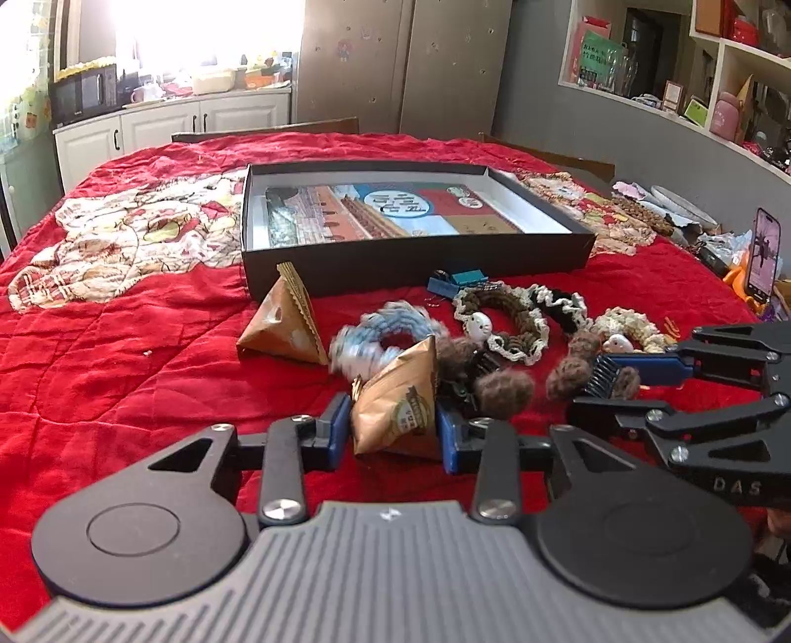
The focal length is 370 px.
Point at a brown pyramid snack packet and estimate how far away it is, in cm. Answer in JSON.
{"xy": [396, 401], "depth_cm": 13.2}
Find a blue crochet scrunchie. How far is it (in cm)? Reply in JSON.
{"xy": [386, 337], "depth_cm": 22.5}
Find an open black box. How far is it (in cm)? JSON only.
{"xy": [416, 257], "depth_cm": 26.7}
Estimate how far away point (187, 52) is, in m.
1.521
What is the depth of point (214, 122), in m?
1.491
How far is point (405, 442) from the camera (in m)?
0.134
